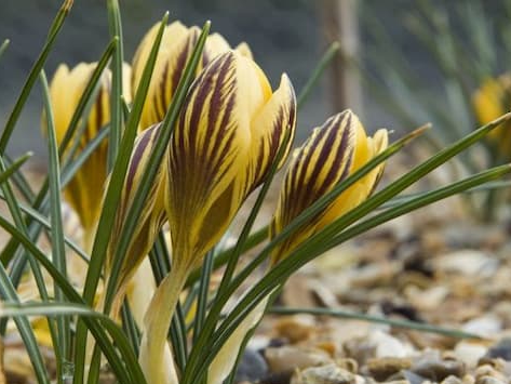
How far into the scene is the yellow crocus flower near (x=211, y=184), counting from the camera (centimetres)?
Roughly 32.6 centimetres.

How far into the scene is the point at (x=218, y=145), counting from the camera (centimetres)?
Roughly 32.2 centimetres.

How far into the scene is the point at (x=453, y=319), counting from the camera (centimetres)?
Roughly 56.4 centimetres.

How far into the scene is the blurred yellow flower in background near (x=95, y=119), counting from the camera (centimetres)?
Roughly 45.8 centimetres.

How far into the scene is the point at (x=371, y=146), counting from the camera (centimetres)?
Roughly 35.2 centimetres.

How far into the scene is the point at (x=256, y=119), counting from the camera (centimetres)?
Roughly 32.5 centimetres.

